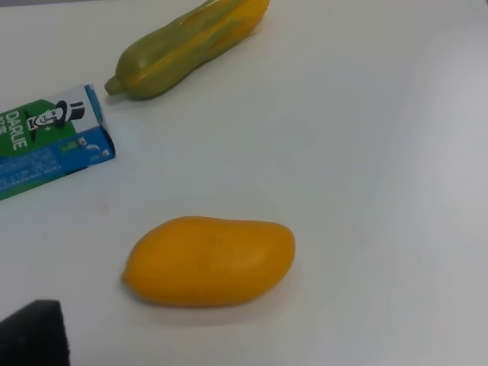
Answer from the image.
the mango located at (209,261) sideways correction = Left: 48 millimeters
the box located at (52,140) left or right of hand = Left
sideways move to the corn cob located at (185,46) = Left: 88 millimeters
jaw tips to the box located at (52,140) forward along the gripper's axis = 331 millimeters
